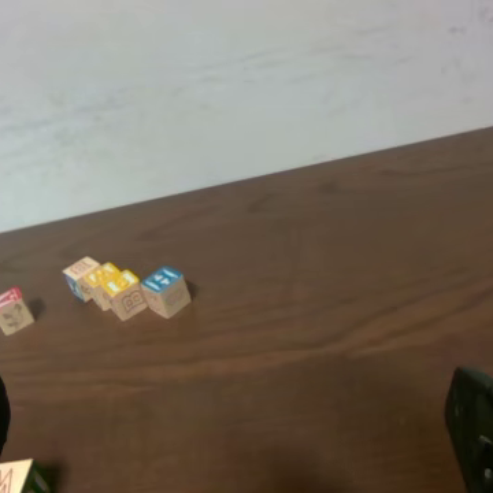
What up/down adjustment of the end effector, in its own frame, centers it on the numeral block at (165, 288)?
Down by 12.0 cm.
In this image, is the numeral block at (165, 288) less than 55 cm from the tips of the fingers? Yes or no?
Yes.
